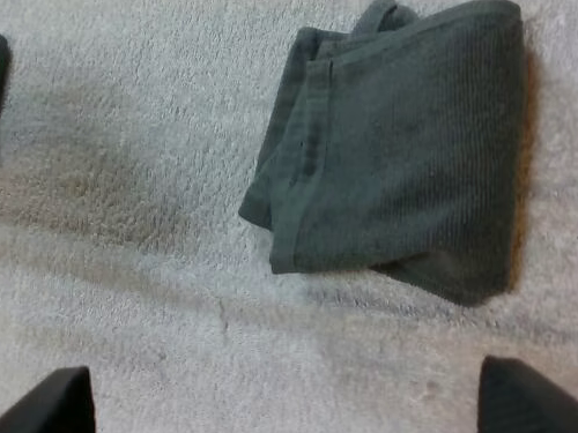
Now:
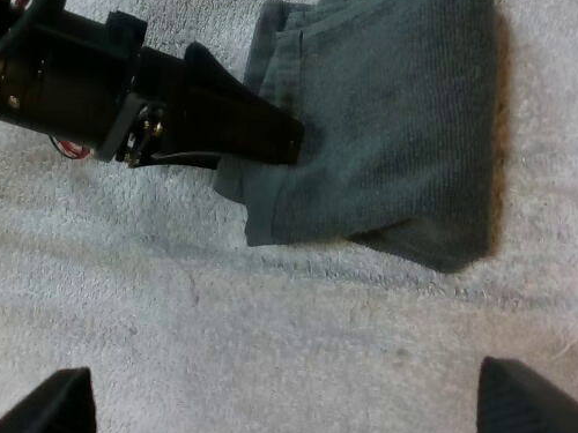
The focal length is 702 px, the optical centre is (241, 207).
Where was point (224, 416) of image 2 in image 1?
out of view
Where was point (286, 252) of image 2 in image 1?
[315, 280]
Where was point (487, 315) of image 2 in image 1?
[519, 349]
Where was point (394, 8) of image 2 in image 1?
[427, 42]
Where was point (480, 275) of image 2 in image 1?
[512, 308]
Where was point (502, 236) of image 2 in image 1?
[532, 269]
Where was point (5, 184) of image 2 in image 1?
[38, 208]
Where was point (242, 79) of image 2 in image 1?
[272, 107]
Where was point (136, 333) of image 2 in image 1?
[165, 358]
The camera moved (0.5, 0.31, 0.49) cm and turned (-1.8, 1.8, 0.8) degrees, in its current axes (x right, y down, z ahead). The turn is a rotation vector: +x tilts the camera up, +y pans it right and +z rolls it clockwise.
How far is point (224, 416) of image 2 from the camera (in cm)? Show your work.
Match in image 1: out of view, so can't triangulate
Estimated depth ≈ 38.4 cm
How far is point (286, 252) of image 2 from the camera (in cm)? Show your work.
Match in image 1: (315, 280)
Lens distortion: small
Without the rotation = (315, 280) rotated by (1.8, -1.8, -0.8) degrees = (293, 257)
Parallax in x = 293 - 286 = 7 px, too small to triangulate
Estimated depth ≈ 38.9 cm
